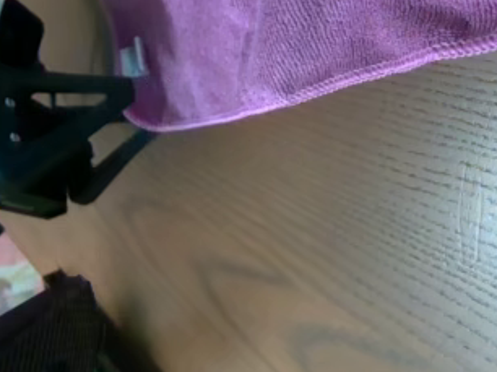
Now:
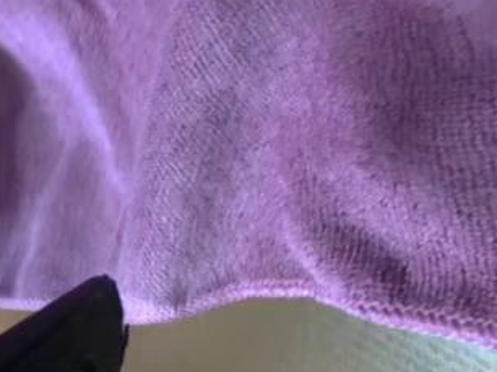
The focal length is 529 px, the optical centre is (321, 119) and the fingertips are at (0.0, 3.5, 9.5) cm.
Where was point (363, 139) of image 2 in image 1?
out of view
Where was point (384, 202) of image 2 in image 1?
out of view
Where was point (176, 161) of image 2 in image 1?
out of view
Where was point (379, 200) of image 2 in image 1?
out of view
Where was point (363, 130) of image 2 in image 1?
out of view
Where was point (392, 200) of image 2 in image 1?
out of view
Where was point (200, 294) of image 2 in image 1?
[305, 86]
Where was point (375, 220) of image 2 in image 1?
out of view
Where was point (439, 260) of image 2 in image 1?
[492, 9]
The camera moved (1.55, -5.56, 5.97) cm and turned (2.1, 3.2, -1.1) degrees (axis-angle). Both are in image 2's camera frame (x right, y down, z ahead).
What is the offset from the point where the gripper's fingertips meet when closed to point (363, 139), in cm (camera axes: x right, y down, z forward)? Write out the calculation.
Same point in image 1: out of view, so can't triangulate
Depth by eye ≈ 11.0 cm
Right of the camera = (x − centre x) × depth ÷ focal length = (363 − 321) × 11.0 ÷ 529 = 0.9 cm
Down from the camera = (y − centre y) × depth ÷ focal length = (139 − 119) × 11.0 ÷ 529 = 0.4 cm
Offset = (right, down, depth) − fingertips = (0.9, 0.4, 11.0) − (0.0, 3.5, 9.5) = (0.9, -3.1, 1.5) cm
Is that point where the fingertips would close? no
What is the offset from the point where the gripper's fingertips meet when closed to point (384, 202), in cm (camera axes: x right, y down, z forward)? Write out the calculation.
Same point in image 1: out of view, so can't triangulate
Depth by eye ≈ 10.8 cm
Right of the camera = (x − centre x) × depth ÷ focal length = (384 − 321) × 10.8 ÷ 529 = 1.3 cm
Down from the camera = (y − centre y) × depth ÷ focal length = (202 − 119) × 10.8 ÷ 529 = 1.7 cm
Offset = (right, down, depth) − fingertips = (1.3, 1.7, 10.8) − (0.0, 3.5, 9.5) = (1.3, -1.8, 1.3) cm
Is that point where the fingertips would close? no
